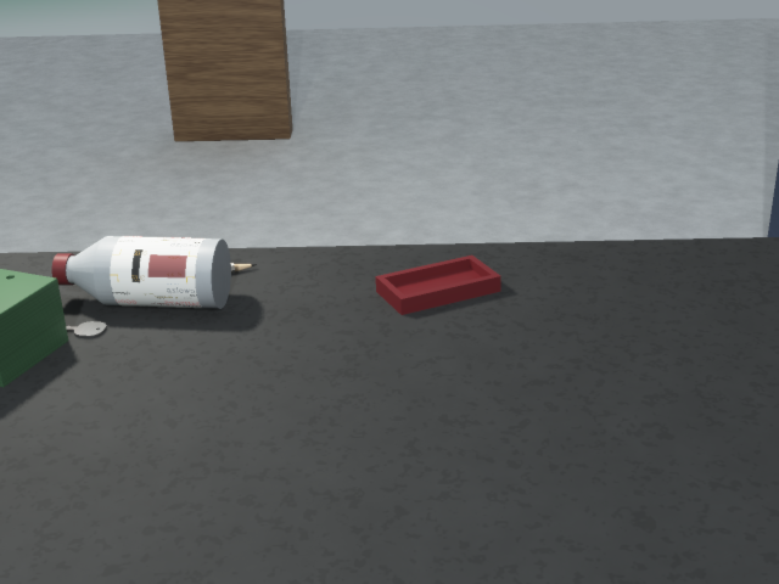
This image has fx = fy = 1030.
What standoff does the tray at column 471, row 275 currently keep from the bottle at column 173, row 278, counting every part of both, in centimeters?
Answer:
14 cm
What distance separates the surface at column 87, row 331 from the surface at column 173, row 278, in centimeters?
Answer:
9 cm
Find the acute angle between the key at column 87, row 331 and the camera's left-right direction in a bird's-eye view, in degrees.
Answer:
11°
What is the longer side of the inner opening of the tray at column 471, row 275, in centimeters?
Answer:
9 cm
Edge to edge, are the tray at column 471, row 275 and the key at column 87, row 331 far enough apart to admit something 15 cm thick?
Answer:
yes
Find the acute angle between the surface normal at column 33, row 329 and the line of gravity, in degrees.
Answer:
90°
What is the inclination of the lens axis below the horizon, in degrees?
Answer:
26°
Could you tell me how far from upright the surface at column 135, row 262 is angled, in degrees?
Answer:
41°
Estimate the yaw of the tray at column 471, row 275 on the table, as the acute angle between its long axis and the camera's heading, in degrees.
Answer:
66°
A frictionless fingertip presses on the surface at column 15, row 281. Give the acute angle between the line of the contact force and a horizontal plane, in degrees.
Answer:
88°
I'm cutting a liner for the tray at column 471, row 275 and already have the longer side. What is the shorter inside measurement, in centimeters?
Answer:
4 cm
